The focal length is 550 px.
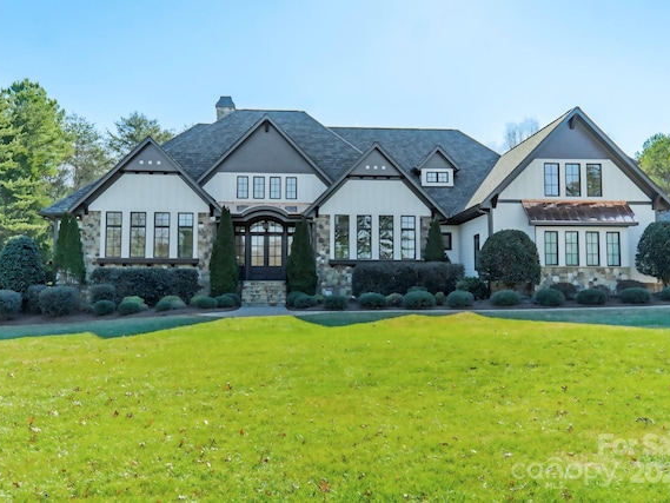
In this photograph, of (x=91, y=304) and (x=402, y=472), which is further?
(x=91, y=304)

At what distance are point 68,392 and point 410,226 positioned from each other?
1667 cm

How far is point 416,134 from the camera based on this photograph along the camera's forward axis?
29.6 meters

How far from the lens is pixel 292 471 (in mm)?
5264

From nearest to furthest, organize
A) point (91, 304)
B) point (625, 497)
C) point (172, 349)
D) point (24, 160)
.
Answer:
point (625, 497) → point (172, 349) → point (91, 304) → point (24, 160)

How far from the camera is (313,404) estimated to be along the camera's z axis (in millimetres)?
7348

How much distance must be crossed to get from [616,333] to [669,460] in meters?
6.61

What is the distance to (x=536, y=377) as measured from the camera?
8.33 meters

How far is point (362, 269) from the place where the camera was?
815 inches

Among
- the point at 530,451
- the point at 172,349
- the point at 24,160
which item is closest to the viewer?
the point at 530,451

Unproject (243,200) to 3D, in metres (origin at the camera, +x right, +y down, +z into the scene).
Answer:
(-3.90, -2.15, 23.40)

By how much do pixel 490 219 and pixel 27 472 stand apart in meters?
18.5

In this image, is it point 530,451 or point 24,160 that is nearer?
point 530,451

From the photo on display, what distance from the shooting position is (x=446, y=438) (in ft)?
19.6

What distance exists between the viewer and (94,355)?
1099 centimetres

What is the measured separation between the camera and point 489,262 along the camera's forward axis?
19503mm

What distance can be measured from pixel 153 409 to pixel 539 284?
16.6 metres

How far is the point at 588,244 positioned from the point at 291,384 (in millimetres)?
16650

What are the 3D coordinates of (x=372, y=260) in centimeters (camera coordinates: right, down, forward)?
(154, 38, 2236)

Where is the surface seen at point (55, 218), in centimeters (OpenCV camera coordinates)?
(-1184, -140, 2348)

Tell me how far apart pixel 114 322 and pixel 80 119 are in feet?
125

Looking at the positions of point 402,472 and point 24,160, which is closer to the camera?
point 402,472

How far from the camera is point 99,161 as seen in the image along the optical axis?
4754 cm
